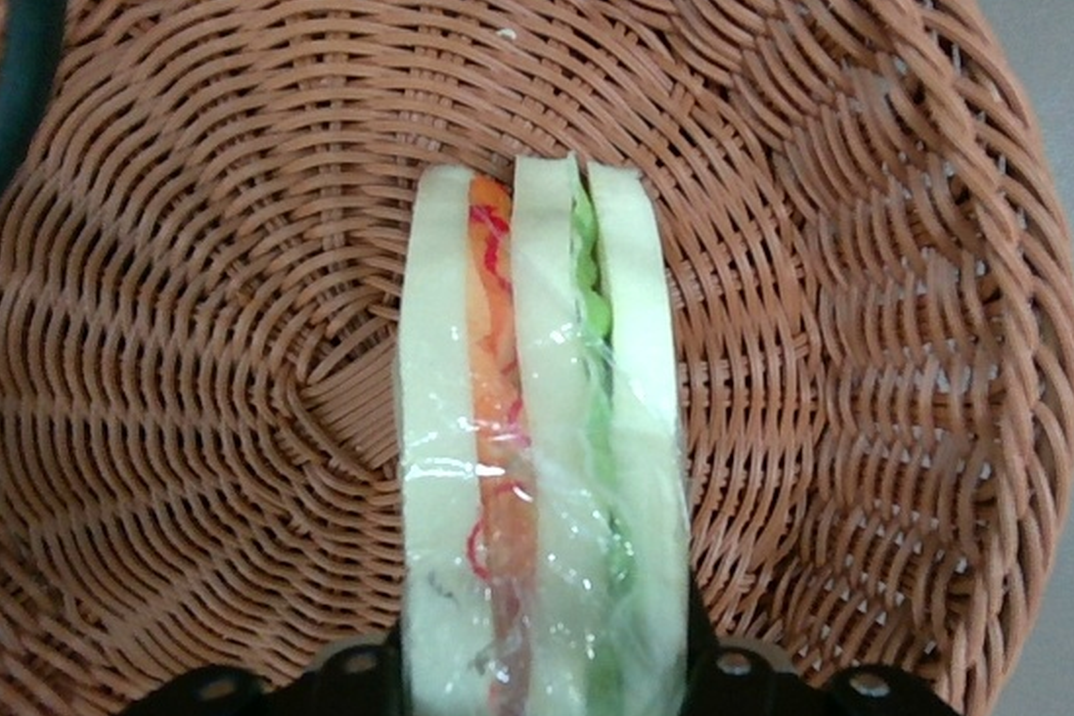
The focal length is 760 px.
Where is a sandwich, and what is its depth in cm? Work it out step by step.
Pixel: (535, 370)
Endpoints: (404, 490), (682, 483)
Apparent size = sqrt((682 - 404)^2 + (490 - 483)^2) = 278 px
Physical size ≈ 4.3 cm
Distance from the camera = focal length * physical size / apparent size = 760 * 4.3 / 278 = 11.8 cm
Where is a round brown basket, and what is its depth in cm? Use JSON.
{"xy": [775, 44], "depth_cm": 15.5}
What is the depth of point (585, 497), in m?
0.12
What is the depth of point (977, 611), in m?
0.15
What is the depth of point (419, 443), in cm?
11.6
